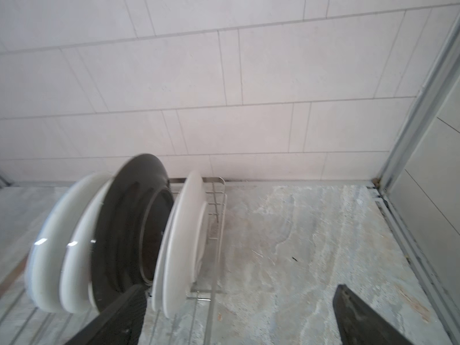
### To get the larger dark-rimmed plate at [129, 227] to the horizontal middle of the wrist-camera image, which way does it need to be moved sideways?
right

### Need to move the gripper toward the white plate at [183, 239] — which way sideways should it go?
left

